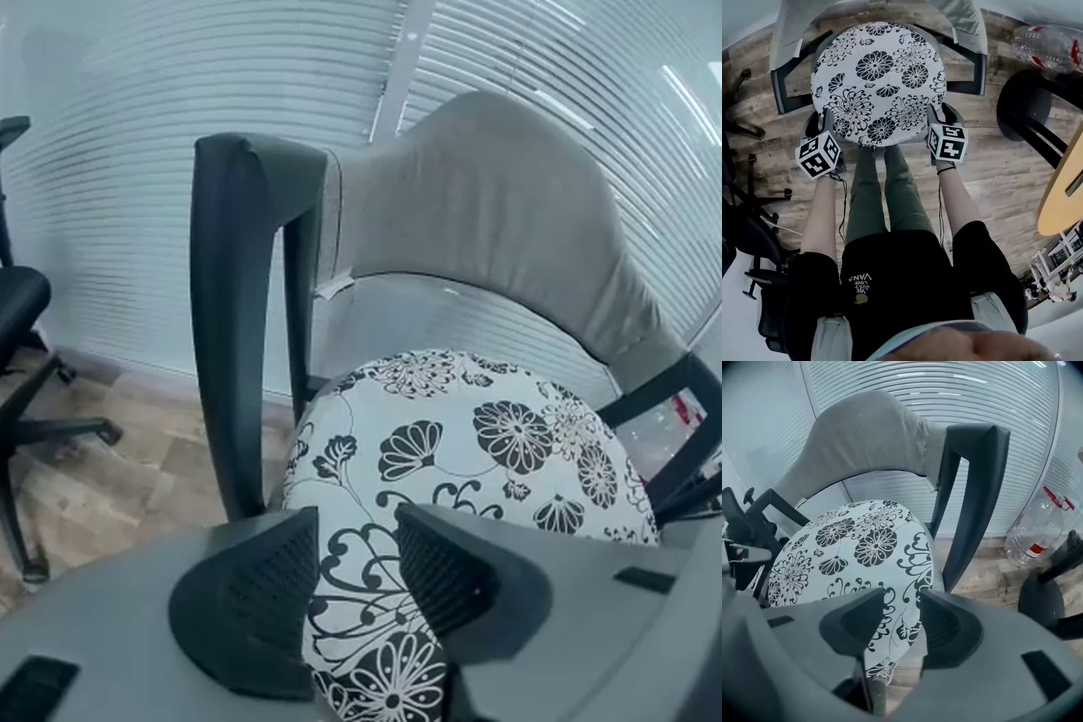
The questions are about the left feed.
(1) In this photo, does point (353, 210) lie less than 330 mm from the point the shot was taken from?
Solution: Yes
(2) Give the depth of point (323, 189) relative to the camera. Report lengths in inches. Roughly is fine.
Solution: The camera is 6 in from point (323, 189).
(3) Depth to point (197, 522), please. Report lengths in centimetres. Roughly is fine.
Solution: Around 44 cm.
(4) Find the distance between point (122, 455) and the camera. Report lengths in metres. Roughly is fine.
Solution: The camera is 0.48 m from point (122, 455).
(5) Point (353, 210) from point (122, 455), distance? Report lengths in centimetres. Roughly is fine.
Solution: That's roughly 76 cm.
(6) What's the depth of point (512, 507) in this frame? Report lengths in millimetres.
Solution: That's 161 mm.
